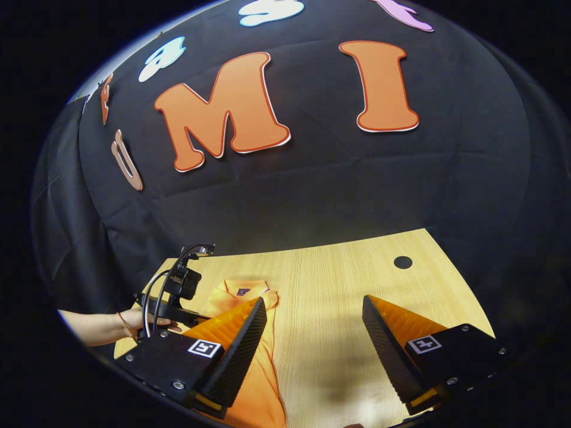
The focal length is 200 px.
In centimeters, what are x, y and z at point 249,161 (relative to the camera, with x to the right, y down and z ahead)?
(-9.3, -14.8, 45.8)

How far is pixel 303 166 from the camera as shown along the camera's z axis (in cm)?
44.5

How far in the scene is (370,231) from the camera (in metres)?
0.543

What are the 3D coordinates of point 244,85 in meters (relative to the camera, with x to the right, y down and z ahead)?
(-0.103, -0.327, 0.330)

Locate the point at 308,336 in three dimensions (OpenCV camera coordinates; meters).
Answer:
(0.041, 0.299, 0.328)

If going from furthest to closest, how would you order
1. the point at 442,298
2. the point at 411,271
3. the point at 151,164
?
1. the point at 151,164
2. the point at 411,271
3. the point at 442,298

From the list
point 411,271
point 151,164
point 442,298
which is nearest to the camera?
point 442,298

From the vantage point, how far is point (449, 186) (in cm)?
38.8

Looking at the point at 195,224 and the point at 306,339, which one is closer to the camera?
the point at 306,339

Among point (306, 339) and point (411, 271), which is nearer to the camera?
point (306, 339)

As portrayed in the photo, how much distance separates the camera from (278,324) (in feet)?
1.242

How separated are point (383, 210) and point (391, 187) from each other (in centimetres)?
8.4

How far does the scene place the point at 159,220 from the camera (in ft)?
2.145

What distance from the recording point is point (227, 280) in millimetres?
557

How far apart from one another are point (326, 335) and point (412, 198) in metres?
0.457

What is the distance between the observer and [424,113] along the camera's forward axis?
0.292m

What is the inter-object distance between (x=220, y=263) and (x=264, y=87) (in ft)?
2.111

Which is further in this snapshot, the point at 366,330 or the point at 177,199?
the point at 177,199

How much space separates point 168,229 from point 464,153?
1048 mm

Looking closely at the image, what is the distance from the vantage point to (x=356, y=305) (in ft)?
1.214

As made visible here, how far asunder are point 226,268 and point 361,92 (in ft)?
2.311

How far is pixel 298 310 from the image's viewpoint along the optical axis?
0.406 meters

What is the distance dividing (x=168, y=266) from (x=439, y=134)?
1124 millimetres
